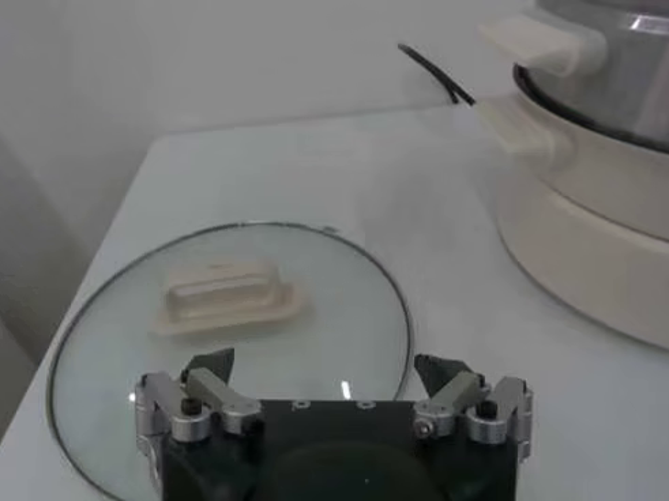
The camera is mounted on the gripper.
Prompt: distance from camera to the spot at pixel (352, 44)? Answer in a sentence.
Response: The camera depth at the spot at pixel (352, 44) is 61.9 centimeters.

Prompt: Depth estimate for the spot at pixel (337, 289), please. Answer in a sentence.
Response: The spot at pixel (337, 289) is at a depth of 39.8 centimeters.

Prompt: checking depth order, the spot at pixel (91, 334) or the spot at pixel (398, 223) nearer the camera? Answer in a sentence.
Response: Of the two, the spot at pixel (91, 334) and the spot at pixel (398, 223), the one nearest the camera is the spot at pixel (91, 334).

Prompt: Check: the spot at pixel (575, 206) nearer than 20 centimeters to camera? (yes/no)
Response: No.

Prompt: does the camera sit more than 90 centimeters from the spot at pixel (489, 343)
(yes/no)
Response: No.

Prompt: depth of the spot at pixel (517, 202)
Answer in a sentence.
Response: The camera sees the spot at pixel (517, 202) at a depth of 40.6 centimeters.

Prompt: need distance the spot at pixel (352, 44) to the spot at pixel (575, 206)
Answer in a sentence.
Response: The spot at pixel (352, 44) and the spot at pixel (575, 206) are 40.6 centimeters apart.

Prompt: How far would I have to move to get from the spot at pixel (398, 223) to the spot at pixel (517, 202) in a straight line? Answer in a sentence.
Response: The vector from the spot at pixel (398, 223) to the spot at pixel (517, 202) has a length of 11.8 centimeters.

